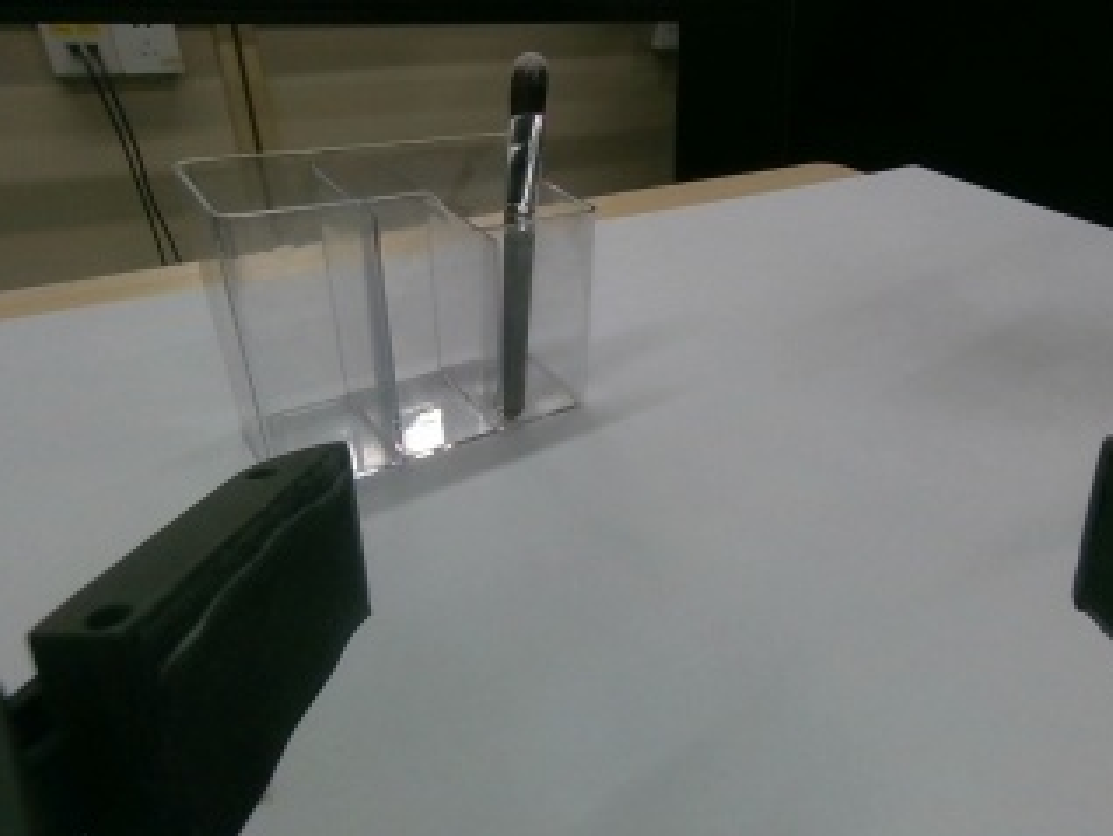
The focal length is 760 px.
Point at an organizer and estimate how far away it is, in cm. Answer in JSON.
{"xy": [358, 229], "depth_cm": 22.8}
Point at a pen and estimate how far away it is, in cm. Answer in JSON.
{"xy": [526, 78], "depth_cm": 29.1}
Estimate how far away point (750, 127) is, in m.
1.488
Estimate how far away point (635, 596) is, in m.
0.237
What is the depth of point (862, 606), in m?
0.240
